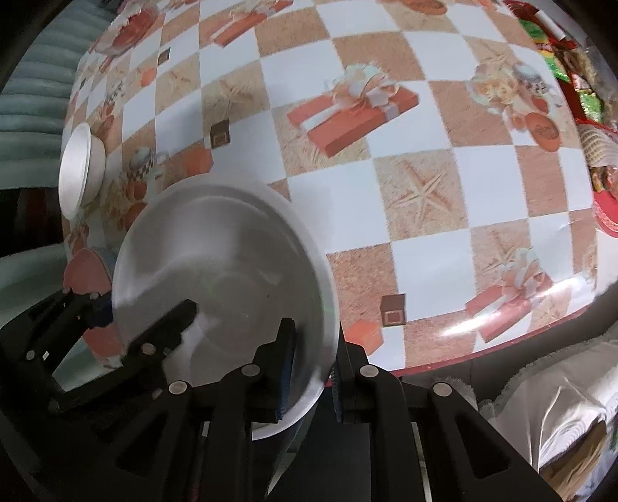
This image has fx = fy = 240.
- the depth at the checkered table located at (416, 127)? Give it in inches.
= 5.6
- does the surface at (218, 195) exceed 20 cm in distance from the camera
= no
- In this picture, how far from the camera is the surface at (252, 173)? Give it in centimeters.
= 17.3
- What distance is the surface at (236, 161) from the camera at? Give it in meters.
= 0.174
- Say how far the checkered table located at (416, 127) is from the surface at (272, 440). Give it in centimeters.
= 41.4
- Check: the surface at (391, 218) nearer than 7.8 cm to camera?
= no
